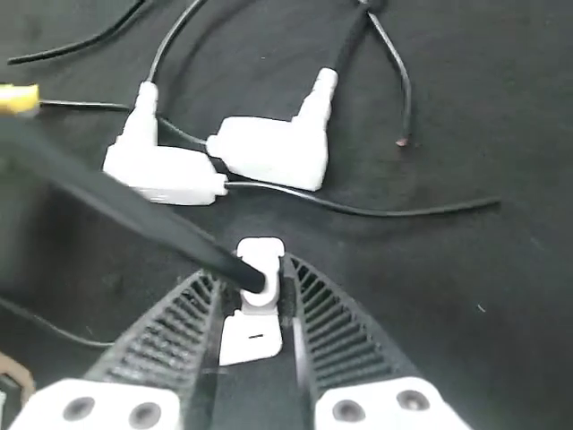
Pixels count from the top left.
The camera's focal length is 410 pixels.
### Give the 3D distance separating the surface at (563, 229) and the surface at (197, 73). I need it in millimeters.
195

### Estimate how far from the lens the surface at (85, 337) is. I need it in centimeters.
19.4

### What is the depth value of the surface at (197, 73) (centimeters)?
22.8

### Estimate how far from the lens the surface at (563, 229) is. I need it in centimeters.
17.5

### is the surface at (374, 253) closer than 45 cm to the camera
yes

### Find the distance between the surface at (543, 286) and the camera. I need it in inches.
6.7

